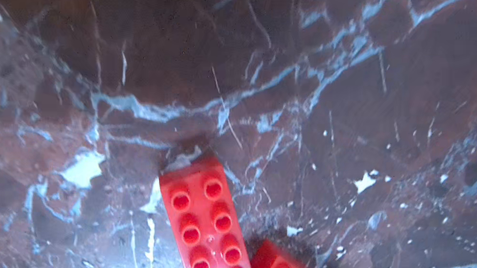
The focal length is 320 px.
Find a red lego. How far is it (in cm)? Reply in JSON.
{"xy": [196, 191], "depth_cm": 15.4}
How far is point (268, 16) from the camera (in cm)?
17.0
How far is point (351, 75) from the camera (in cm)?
18.0
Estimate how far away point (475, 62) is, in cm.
19.0
